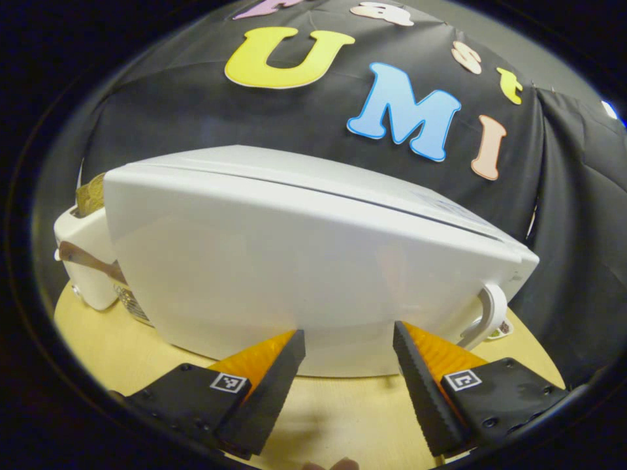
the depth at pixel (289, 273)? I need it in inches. 4.8 in.
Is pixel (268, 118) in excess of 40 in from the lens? No.
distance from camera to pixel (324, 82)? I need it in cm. 44.4 cm.
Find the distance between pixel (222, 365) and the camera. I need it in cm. 8.5 cm.
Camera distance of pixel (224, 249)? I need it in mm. 116 mm.
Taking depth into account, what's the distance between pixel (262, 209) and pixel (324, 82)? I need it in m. 0.591 m.
